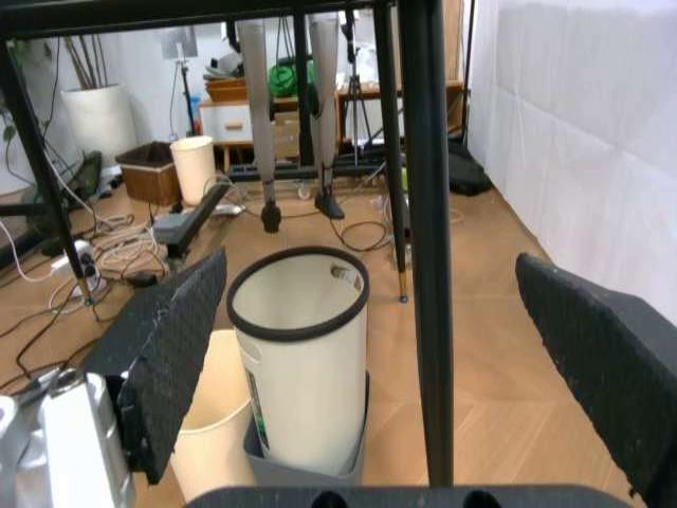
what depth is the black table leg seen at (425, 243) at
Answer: Somewhere near 16.0 in.
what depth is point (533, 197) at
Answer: Somewhere near 56.7 in.
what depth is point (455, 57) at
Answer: Somewhere near 88.1 in.
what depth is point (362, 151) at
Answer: Somewhere near 88.5 in.
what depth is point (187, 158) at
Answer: Somewhere near 79.5 in.
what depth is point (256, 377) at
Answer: Somewhere near 19.8 in.
